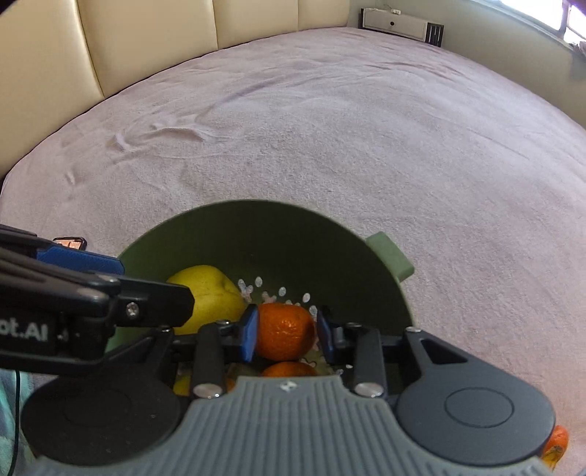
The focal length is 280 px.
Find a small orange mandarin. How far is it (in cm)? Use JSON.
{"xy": [286, 331], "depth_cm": 14.0}
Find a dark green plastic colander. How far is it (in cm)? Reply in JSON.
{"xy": [271, 242], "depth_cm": 19.3}
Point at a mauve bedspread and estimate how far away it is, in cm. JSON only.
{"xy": [366, 128], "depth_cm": 38.3}
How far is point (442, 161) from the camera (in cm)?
33.3
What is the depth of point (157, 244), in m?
0.176
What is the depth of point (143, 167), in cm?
34.8
